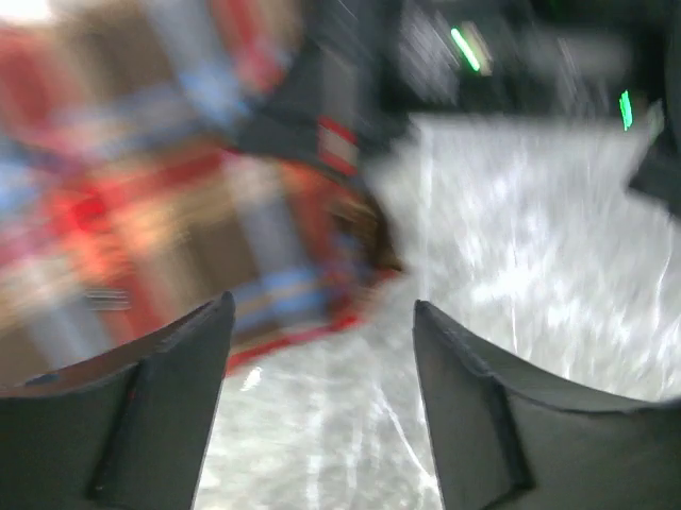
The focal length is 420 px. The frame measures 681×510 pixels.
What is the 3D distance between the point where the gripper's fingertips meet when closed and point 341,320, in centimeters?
12.5

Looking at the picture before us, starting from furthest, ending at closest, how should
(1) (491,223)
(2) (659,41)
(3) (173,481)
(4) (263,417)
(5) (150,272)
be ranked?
(1) (491,223)
(4) (263,417)
(5) (150,272)
(2) (659,41)
(3) (173,481)

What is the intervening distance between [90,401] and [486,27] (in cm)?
17.1

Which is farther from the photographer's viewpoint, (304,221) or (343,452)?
(343,452)

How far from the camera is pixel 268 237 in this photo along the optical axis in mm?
248

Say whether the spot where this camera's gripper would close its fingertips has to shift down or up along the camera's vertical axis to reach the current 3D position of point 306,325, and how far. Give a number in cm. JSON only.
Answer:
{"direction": "down", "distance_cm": 2.6}

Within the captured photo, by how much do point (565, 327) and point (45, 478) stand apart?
0.358m

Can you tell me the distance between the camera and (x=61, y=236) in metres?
0.220

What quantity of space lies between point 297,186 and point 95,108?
114mm

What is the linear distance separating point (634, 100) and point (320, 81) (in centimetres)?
12.5

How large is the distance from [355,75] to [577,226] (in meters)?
0.250

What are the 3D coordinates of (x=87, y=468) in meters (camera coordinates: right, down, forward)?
(-0.040, 0.033, 0.065)

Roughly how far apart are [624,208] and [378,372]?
24.7 cm

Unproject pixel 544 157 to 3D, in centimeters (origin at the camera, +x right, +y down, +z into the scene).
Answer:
(16.2, -7.9, 32.5)

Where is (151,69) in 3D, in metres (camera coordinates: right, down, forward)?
(-0.102, -0.102, 0.224)

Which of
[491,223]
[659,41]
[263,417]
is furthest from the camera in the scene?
[491,223]

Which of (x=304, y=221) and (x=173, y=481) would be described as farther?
(x=304, y=221)

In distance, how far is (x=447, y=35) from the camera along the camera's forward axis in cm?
16.2

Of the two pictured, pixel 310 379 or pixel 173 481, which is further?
pixel 310 379

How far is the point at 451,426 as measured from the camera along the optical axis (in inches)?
3.82

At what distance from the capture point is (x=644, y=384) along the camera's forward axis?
0.355 meters

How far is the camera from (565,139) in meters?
0.329

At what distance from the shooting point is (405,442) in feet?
1.012

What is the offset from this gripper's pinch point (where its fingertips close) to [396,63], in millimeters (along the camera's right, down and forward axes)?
(30, -99, 25)

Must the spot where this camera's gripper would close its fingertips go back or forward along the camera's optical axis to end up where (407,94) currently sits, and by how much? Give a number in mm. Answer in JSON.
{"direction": "forward", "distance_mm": 30}

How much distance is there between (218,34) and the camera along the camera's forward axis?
233 millimetres

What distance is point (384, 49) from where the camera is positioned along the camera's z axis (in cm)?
17.3
